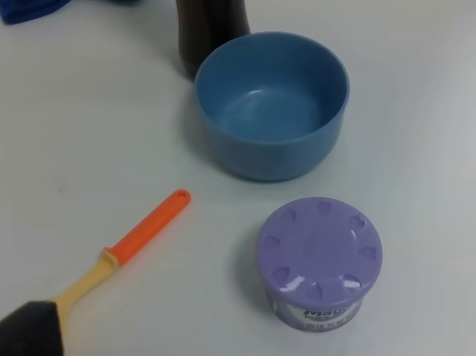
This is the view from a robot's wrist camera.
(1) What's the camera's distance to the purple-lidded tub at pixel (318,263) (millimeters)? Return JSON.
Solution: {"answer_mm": 352}
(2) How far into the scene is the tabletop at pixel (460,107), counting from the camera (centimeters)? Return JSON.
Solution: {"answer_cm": 50.5}
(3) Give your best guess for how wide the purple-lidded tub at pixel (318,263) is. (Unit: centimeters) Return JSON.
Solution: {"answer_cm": 7.5}
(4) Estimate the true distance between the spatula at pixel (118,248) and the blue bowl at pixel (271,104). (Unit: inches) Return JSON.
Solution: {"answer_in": 6.9}
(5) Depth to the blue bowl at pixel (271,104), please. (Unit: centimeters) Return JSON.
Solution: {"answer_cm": 49.3}
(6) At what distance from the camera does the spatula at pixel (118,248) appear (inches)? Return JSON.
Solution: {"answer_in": 16.1}
